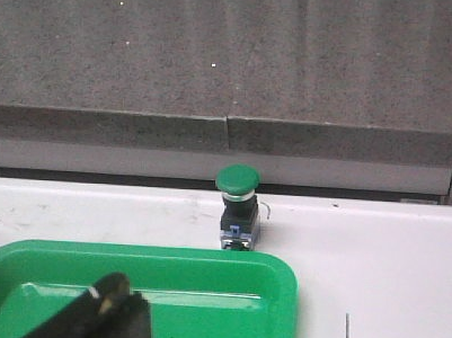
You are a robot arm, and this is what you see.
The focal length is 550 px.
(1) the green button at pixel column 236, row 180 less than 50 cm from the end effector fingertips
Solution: yes
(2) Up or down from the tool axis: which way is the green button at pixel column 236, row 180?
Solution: down
